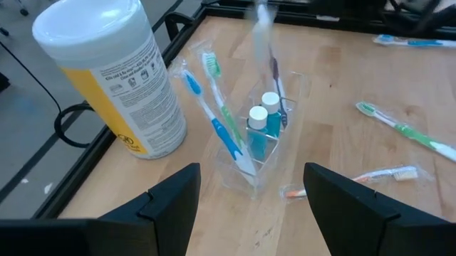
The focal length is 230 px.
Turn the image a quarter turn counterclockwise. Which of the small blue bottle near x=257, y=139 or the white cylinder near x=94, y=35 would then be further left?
the white cylinder
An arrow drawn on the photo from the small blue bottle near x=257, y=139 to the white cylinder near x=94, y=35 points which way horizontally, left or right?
left
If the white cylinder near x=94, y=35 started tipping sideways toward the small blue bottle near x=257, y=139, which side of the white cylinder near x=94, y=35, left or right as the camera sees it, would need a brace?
right
